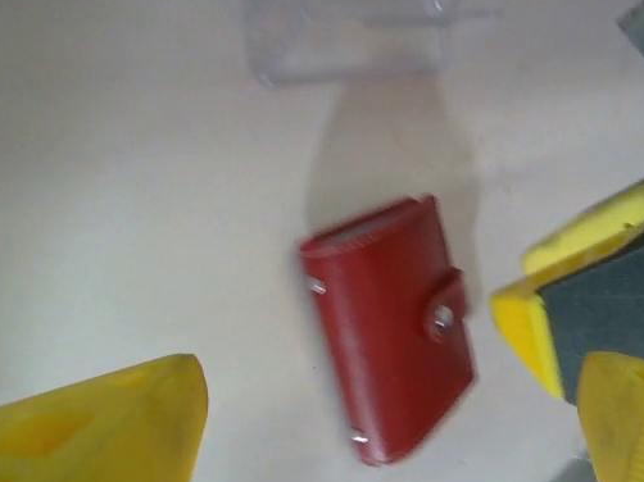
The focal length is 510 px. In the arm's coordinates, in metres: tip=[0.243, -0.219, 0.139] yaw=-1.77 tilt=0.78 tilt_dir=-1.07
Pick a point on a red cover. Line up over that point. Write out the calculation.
Red cover: pixel (386, 287)
Going straight down, the gripper lands at: (195, 291)
Error right in the picture ≈ 0.072 m
Error up in the picture ≈ -0.004 m
Picture right, in the arm's axes = (cos(yaw), sin(yaw)) = (cos(-1.77), sin(-1.77)) = (-0.198, -0.980)
Picture up, in the arm's axes = (-sin(yaw), cos(yaw)) = (0.980, -0.198)
Move = error right × picture right + error up × picture up = 0.072 × (-0.198, -0.980) + (-0.004) × (0.980, -0.198) = (-0.018, -0.070) m
New position = tip + move = (0.243, -0.219) + (-0.018, -0.070) = (0.225, -0.289) m
Distance to move = √((-0.018)² + (-0.070)²) = 0.072 m
Lined up before moving (within 0.02 m)? 0.072 ≥ 0.02, so no
